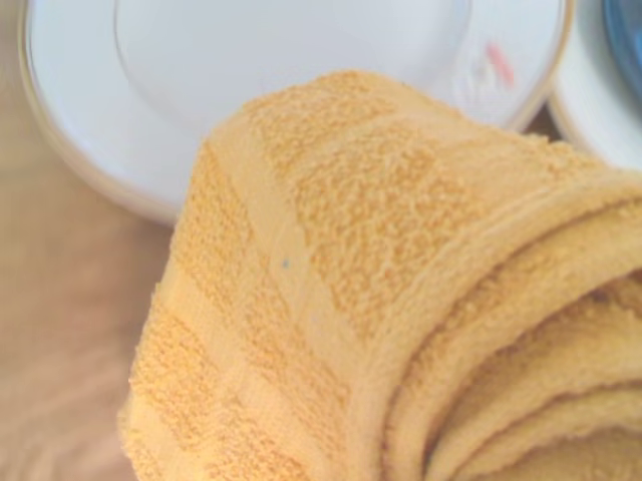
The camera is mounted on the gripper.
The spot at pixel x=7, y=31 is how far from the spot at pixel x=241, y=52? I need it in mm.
Somewhere around 123 millimeters.
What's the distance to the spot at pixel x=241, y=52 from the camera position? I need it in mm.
The depth is 281 millimeters.
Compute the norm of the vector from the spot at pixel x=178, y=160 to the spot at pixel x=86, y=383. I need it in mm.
Just about 100 millimeters.
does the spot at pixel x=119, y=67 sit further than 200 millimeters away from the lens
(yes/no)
Yes
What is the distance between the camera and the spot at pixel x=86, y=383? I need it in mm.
Maybe 245 millimeters.
